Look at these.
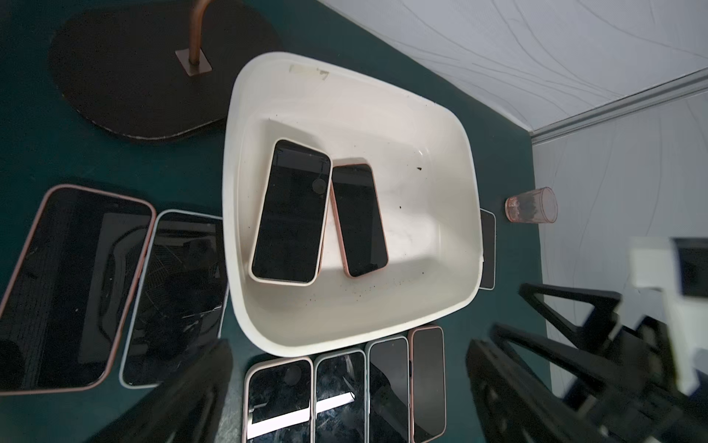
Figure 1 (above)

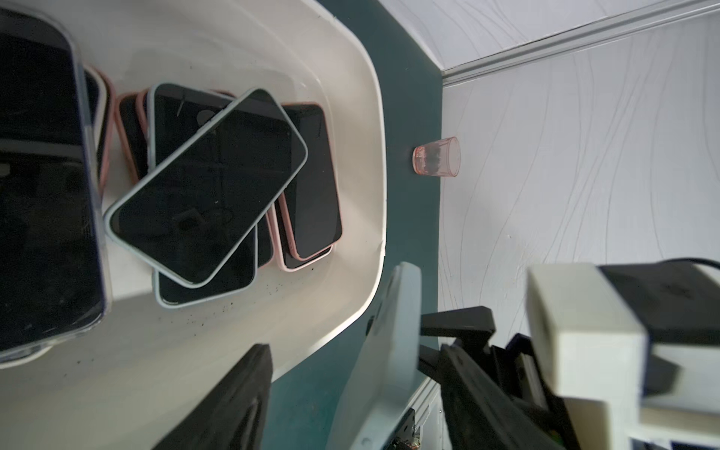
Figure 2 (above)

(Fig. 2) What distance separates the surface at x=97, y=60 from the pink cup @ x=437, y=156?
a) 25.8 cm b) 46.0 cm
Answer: b
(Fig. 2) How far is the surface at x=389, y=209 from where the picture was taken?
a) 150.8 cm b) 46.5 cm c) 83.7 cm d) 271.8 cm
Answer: b
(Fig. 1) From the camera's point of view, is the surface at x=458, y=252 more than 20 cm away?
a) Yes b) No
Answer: a
